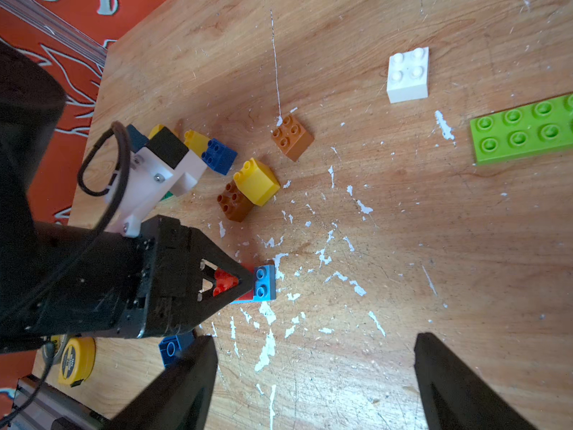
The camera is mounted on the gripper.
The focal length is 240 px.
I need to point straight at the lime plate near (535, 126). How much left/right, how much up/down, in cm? right: 14.7 centimetres / up: 6.2 centimetres
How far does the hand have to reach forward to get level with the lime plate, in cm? 10.6 centimetres
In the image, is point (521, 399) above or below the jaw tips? below
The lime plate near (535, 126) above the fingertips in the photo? yes
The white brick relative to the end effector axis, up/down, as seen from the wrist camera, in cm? up: 9.2 centimetres
